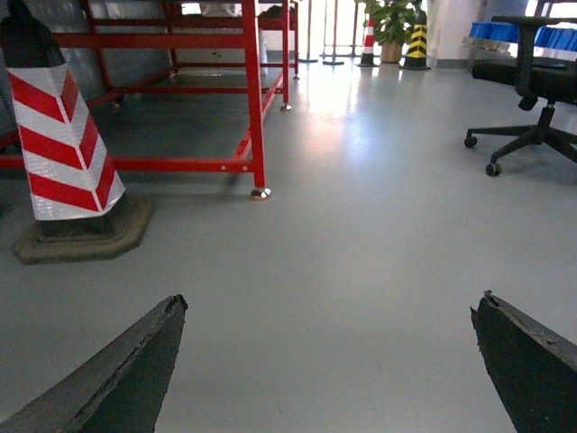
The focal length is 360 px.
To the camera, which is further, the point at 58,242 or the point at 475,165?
the point at 475,165

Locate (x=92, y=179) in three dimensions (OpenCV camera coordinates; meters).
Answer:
(-0.597, -0.134, 1.071)

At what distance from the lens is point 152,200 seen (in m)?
1.435

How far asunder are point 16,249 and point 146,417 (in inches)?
51.01

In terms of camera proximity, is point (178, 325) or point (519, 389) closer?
point (519, 389)

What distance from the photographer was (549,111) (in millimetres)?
1702

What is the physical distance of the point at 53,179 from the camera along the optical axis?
3.425ft

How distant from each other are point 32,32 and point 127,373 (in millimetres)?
1160

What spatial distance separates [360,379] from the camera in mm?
756

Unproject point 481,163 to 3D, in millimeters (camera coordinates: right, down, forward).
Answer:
(938, -301, 1794)

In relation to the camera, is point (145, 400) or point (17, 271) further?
point (17, 271)

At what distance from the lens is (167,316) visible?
0.304 feet

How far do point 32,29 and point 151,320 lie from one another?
115.3 cm

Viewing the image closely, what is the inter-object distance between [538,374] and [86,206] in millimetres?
1221

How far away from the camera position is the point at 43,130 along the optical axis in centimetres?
99.7

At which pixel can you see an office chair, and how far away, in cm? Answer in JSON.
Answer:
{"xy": [532, 81], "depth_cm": 150.8}

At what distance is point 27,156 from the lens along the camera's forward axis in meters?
1.013

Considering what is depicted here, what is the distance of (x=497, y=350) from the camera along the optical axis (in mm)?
87
